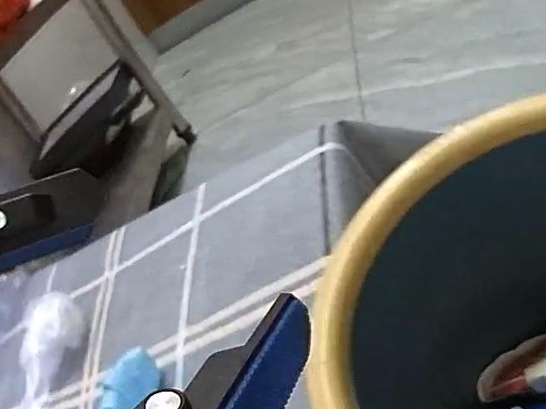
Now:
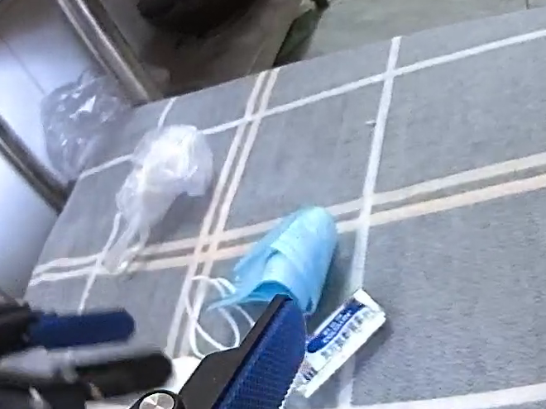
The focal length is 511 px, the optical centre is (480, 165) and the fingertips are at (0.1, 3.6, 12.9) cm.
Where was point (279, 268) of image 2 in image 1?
[110, 398]
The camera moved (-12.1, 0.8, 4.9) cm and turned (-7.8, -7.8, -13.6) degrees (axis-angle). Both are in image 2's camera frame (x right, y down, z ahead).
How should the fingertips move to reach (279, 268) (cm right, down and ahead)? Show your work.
Same point in image 1: (110, 398)
Lens distortion: too large to triangulate
Depth by eye: about 21.9 cm
Right of the camera: about -9.3 cm
Down from the camera: about 4.8 cm
Offset = (right, down, depth) - fingertips = (-9.3, 4.8, 21.9) - (0.1, 3.6, 12.9) = (-9.4, 1.2, 9.0) cm
Between the fingers? no
